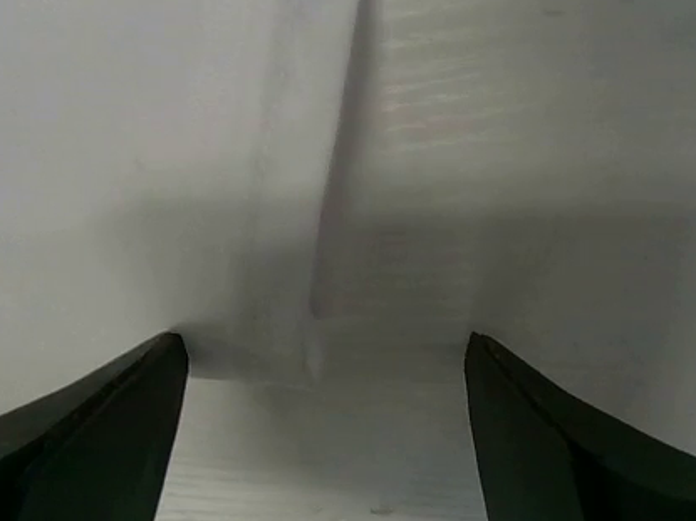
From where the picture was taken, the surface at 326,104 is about 0.128 m away.
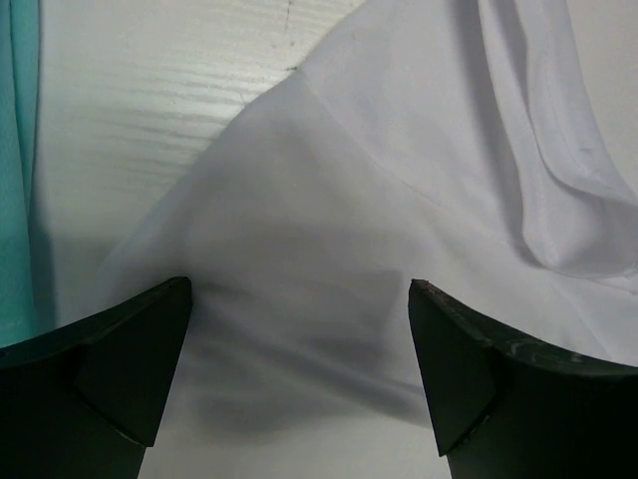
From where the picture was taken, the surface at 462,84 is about 0.153 m away.
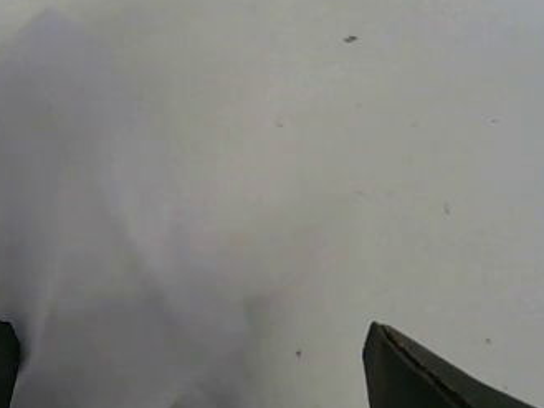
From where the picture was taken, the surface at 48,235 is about 0.154 m away.
